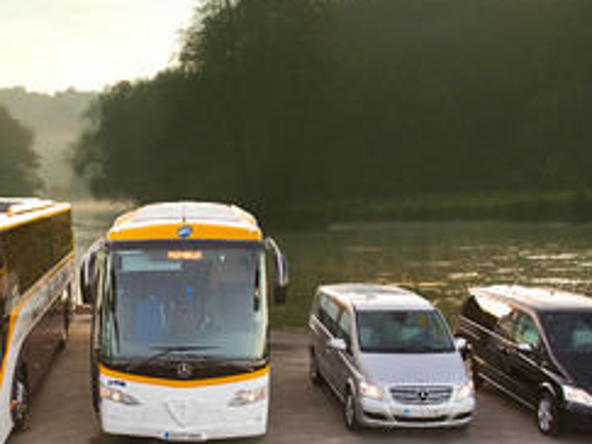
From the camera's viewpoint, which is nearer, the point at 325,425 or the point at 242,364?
the point at 242,364

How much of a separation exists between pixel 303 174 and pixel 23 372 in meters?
55.8

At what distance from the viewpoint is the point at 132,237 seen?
10566 mm

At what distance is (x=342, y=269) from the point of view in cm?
4211

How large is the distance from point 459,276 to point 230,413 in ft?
100.0

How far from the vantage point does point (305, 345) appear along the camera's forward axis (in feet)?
65.6

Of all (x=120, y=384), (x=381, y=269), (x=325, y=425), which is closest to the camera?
(x=120, y=384)

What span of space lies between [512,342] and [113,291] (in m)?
7.02

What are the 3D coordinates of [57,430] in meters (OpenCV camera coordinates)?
(-3.71, 3.24, 11.66)

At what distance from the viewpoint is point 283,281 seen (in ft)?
34.9

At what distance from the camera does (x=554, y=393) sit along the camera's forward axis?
40.5 ft

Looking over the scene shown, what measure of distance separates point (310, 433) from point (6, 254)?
535 centimetres

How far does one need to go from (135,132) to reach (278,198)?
52.2 feet

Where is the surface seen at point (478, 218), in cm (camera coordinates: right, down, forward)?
(1631, -32, 7552)

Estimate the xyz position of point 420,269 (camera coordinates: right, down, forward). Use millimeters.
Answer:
(6203, 2473, 42074)

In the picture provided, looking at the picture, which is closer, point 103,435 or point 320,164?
point 103,435

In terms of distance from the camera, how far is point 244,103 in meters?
61.6

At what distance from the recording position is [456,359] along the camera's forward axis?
1248cm

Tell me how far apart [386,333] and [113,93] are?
2625 inches

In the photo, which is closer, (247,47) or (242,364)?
(242,364)

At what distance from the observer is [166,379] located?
10093 mm

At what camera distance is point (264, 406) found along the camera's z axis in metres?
10.6

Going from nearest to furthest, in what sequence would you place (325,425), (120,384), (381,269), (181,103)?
(120,384) < (325,425) < (381,269) < (181,103)
